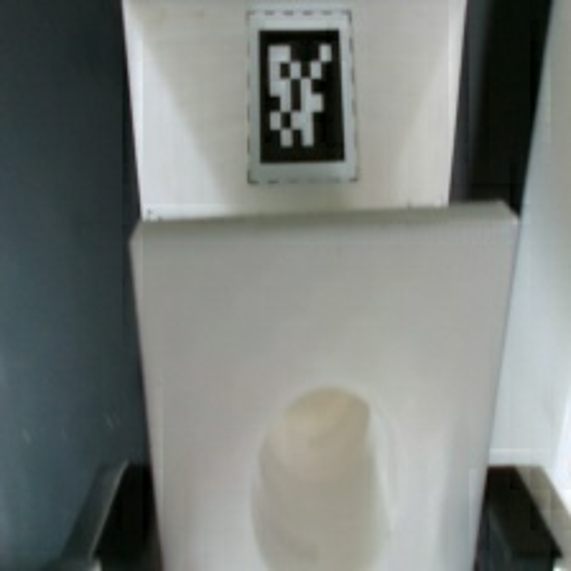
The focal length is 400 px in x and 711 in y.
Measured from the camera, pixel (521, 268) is 12.8 cm away.
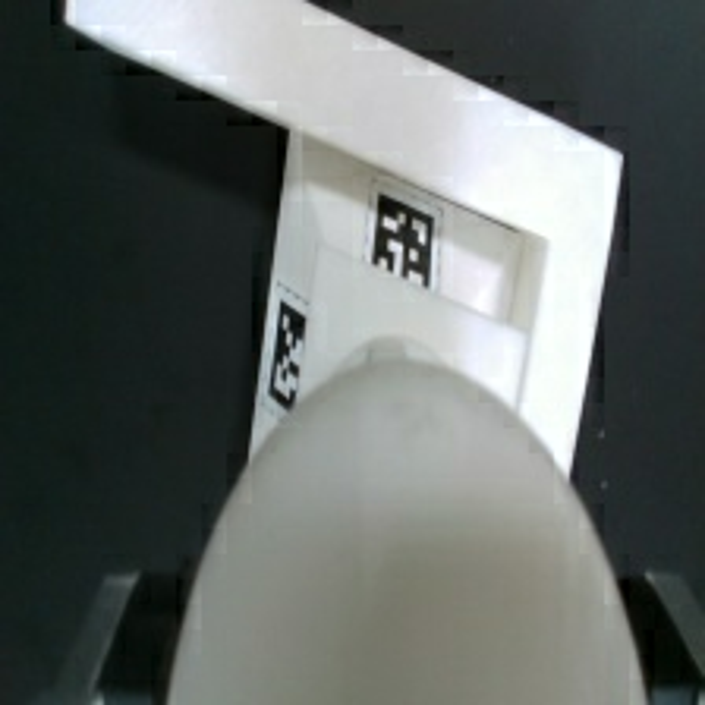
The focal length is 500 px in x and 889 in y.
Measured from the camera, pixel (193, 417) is 19.2 cm away.
